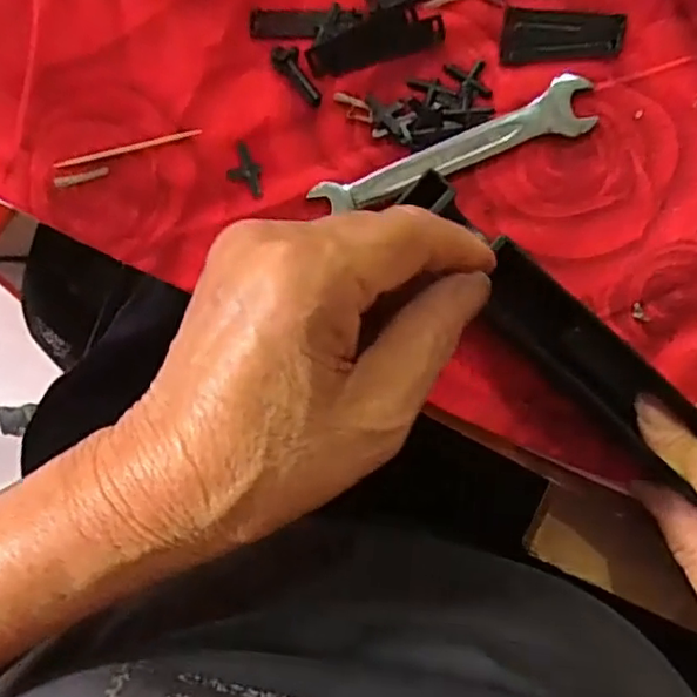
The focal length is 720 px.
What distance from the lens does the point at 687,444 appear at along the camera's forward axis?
10.14 inches

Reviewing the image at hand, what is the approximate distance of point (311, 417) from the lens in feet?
0.63

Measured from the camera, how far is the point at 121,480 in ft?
0.65

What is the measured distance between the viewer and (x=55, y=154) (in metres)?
0.29

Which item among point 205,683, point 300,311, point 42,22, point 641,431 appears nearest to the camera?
point 300,311

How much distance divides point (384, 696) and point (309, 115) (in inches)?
8.39

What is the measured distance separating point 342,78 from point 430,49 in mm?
36

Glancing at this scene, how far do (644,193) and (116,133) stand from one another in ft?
0.69

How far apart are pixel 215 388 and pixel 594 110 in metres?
0.19

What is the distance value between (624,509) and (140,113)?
0.821 feet

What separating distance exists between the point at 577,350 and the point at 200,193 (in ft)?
0.52

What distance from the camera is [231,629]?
232mm

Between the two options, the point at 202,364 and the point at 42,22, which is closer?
the point at 202,364

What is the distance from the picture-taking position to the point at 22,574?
192mm

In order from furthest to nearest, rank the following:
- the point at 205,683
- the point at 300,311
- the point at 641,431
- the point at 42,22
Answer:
1. the point at 42,22
2. the point at 641,431
3. the point at 205,683
4. the point at 300,311

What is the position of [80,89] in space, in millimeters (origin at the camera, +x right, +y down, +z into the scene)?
(-109, -105, 292)

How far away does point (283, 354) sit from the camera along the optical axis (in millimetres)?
188

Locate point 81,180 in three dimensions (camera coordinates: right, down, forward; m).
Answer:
(-0.108, -0.068, 0.289)

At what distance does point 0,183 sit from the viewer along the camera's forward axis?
293 millimetres

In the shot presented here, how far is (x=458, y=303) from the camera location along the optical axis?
0.22m

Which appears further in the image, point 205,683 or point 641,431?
point 641,431

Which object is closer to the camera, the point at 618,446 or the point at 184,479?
the point at 184,479

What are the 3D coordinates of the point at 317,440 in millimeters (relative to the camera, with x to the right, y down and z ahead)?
(-8, 25, 195)
